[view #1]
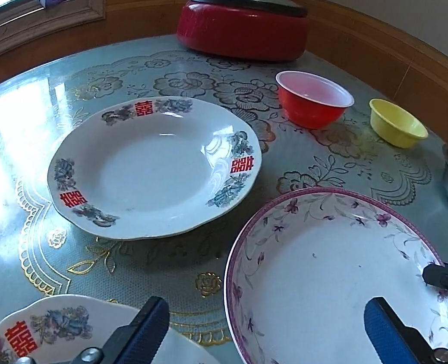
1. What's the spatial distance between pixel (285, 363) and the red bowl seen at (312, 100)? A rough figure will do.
It comes to 29 cm.
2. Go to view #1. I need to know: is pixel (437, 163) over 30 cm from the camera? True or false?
True
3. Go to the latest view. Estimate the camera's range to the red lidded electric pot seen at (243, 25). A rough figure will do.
Around 50 cm.
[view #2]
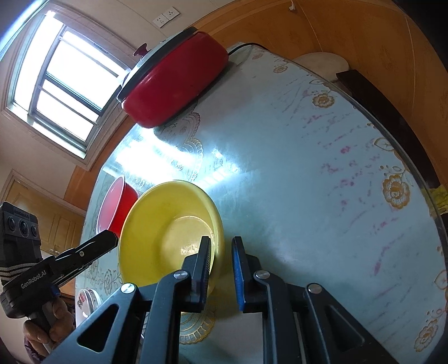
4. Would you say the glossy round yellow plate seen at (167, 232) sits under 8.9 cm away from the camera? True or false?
False
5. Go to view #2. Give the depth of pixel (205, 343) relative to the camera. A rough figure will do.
Close to 12 cm.
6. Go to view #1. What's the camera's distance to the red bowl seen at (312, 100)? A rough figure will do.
Maybe 32 cm.
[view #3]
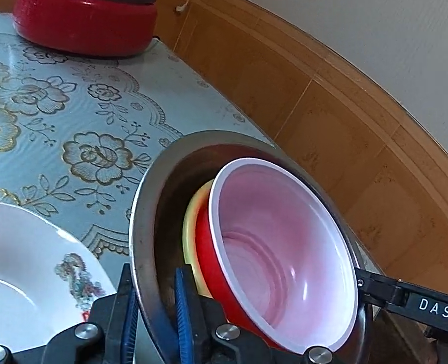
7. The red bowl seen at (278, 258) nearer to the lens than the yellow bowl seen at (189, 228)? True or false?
False
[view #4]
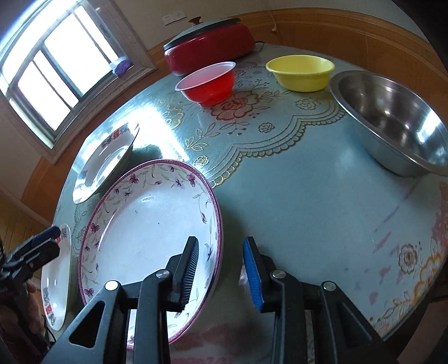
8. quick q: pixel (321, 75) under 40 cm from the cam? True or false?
True
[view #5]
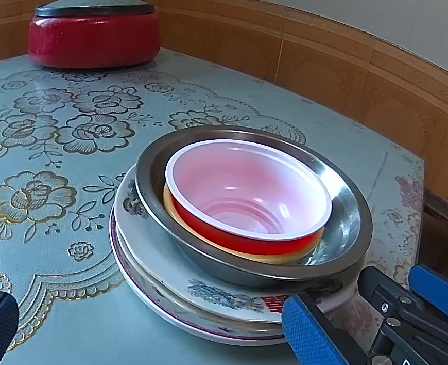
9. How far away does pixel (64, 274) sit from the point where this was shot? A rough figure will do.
21 cm.
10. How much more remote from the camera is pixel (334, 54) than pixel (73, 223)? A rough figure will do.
The gap is 97 cm.
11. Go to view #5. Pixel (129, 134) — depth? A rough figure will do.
41 cm from the camera.
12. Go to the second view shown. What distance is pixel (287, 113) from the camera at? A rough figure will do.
17 cm.
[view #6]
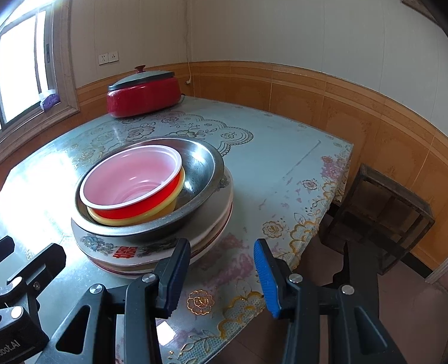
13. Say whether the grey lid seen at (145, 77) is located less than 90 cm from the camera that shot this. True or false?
True
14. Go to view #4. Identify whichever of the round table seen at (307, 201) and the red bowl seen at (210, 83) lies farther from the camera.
Probably the red bowl.
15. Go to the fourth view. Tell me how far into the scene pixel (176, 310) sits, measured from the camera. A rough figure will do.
It's 6 cm away.
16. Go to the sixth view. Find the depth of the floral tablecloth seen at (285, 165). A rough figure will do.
It's 34 cm away.
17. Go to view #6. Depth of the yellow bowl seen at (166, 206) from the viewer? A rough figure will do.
Approximately 16 cm.
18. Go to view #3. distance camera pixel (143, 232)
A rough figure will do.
I'd say 12 cm.
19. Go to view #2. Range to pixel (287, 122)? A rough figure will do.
Approximately 17 cm.
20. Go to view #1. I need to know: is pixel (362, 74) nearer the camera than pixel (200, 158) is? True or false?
False
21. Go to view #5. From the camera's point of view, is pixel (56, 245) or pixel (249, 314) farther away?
I think pixel (56, 245).
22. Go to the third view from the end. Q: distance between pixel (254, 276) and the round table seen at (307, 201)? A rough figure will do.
I'd say 9 cm.
